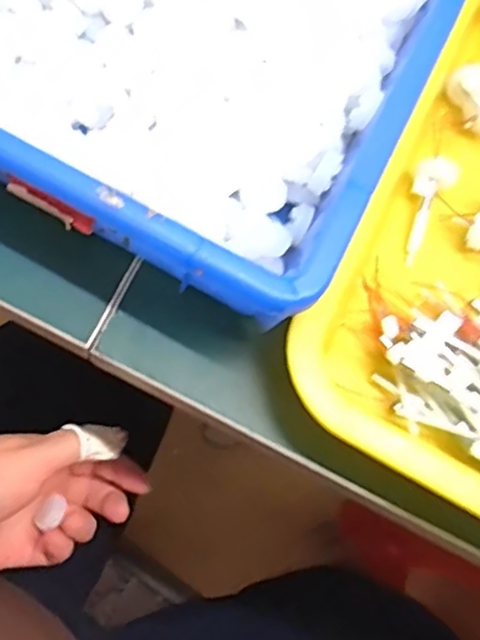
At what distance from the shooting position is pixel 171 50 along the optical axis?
31.0 cm

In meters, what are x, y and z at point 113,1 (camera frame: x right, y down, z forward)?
(-0.066, -0.165, 0.312)

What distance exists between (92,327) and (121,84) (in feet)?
0.40

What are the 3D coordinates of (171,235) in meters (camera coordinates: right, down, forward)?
(-0.027, -0.033, 0.239)

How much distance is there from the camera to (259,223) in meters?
0.29

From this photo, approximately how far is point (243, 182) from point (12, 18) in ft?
0.46

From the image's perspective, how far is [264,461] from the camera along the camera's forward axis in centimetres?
102.3

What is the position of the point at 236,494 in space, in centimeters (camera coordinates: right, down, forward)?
(-1.1, 26.3, 102.4)

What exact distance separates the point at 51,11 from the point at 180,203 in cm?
12.3

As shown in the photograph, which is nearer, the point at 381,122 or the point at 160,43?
the point at 381,122

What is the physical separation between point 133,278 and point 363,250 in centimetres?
11.2

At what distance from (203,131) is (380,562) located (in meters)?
0.73

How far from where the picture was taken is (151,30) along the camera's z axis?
0.31 meters

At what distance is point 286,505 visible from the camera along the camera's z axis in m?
1.02

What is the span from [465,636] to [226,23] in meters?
0.66

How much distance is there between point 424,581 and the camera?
31.80 inches

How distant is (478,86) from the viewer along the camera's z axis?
344 millimetres

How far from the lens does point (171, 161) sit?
294 millimetres

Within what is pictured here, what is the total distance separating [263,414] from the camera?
30.2cm
